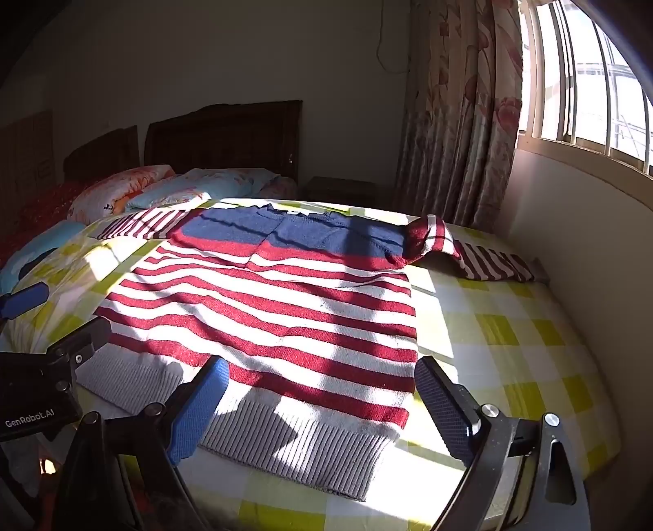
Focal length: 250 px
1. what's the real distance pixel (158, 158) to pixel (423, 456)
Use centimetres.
~239.4 centimetres
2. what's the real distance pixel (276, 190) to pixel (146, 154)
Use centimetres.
~143.0 centimetres
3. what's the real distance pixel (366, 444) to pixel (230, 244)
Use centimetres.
~32.7 centimetres
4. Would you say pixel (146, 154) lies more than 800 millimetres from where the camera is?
yep
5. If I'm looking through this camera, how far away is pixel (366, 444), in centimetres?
~14.4 centimetres
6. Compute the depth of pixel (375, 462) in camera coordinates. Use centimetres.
~13.3 centimetres
